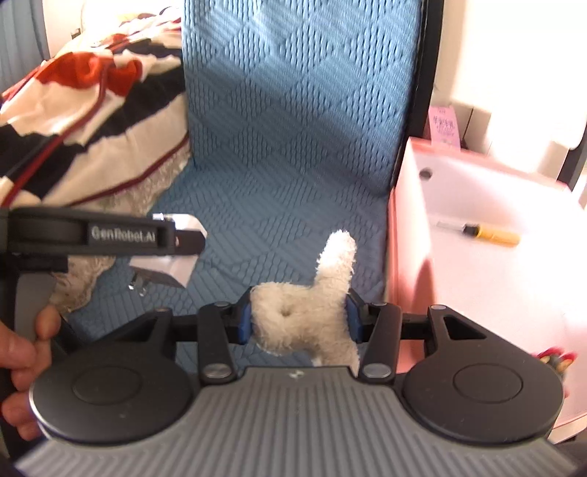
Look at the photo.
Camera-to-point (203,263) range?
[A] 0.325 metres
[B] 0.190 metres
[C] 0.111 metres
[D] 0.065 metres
[A] 0.325 metres

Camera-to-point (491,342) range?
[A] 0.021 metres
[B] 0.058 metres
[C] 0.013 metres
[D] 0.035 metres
[B] 0.058 metres

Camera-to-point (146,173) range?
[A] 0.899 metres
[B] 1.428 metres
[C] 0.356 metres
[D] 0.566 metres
[C] 0.356 metres

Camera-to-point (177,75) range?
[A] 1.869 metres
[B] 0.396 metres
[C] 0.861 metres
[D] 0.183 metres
[B] 0.396 metres

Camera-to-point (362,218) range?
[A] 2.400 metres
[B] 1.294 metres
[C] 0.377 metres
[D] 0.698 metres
[C] 0.377 metres

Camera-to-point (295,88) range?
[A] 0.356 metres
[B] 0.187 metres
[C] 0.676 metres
[A] 0.356 metres

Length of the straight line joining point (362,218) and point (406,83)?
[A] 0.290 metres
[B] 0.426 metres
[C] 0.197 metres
[C] 0.197 metres

